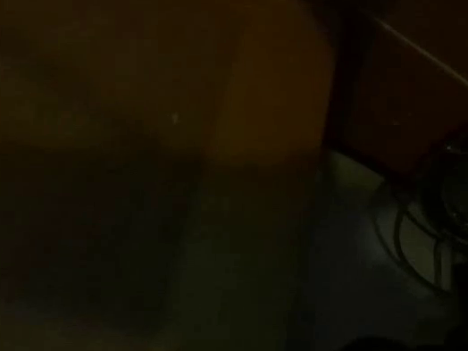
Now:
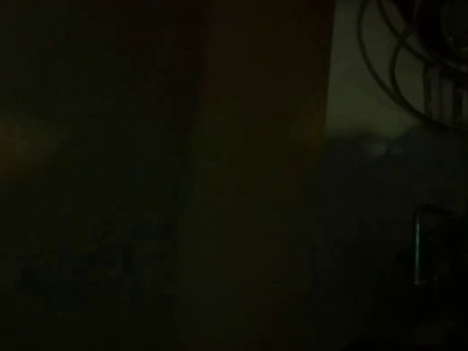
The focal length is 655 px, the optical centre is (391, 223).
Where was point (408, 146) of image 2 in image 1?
[424, 311]
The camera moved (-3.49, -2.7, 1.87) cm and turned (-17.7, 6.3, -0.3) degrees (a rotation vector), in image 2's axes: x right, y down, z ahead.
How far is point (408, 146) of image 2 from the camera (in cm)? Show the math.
Same point in image 1: (424, 311)
Lens distortion: small
With the camera's turn undone = (424, 311) rotated by (17.7, -6.3, 0.3) degrees = (351, 107)
Disparity in x = 351 - 408 = -57 px
Pixels from centre = 351 - 391 = -40 px
Depth = (focal length * move right - pixels from centre * move ahead) / disparity = (655 * (-3.49) - (-40) * 1.87) / (-57) = (-2285.95 - (-74.8)) / (-57) = -2211.15 / (-57) = 38.8 cm
